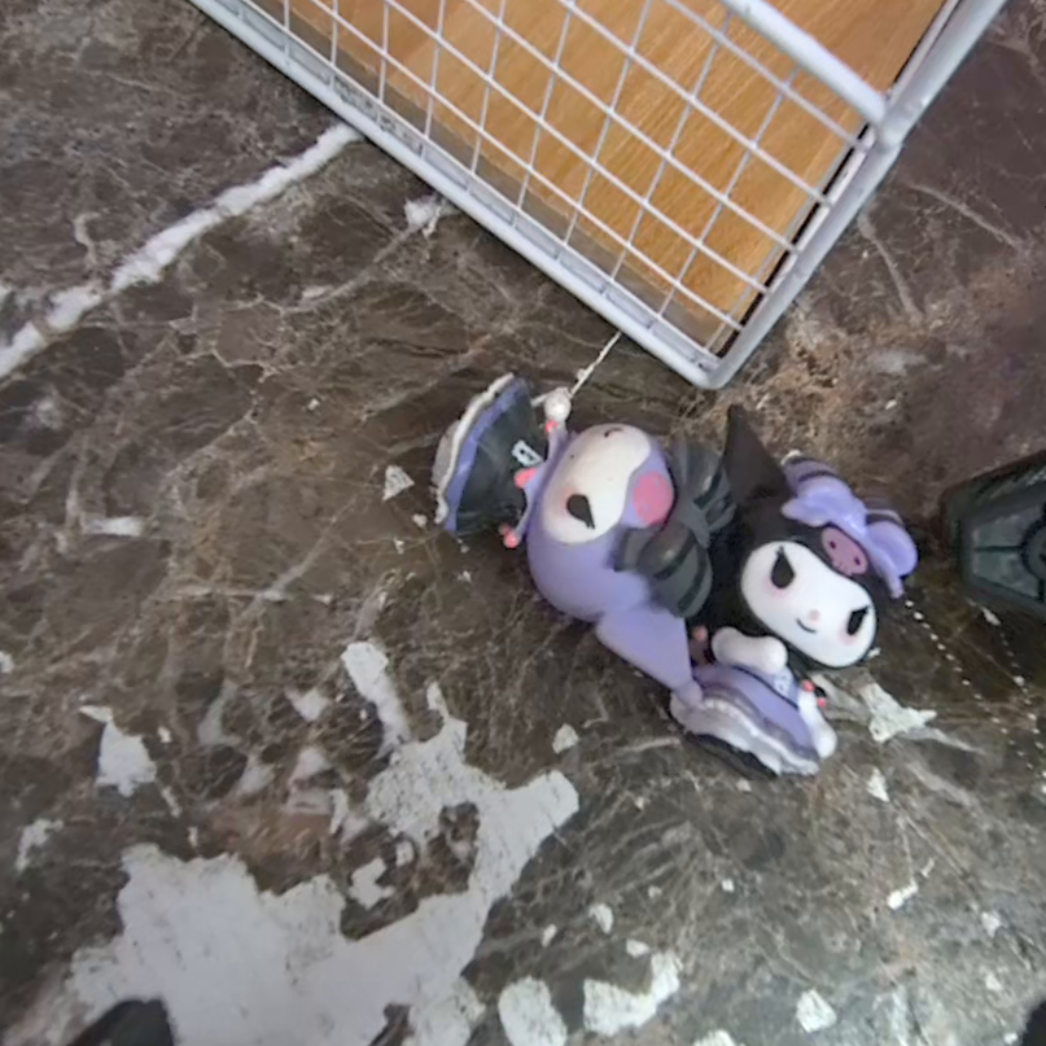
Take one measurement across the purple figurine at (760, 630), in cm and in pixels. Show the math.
True size ≈ 5.3 cm
Endpoints: (712, 740), (831, 470)
Size in the image = √((831 − 712)² + (740 − 470)²) = 295 px
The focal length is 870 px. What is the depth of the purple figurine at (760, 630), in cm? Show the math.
Distance = focal length × true size / size in the image = 870 × 5.3 / 295 = 15.6 cm
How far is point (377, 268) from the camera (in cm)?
19.8
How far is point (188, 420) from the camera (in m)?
0.180
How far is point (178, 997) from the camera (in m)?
0.153
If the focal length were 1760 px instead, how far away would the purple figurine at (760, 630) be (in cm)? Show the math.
Distance = focal length × true size / size in the image = 1760 × 5.3 / 295 = 31.6 cm
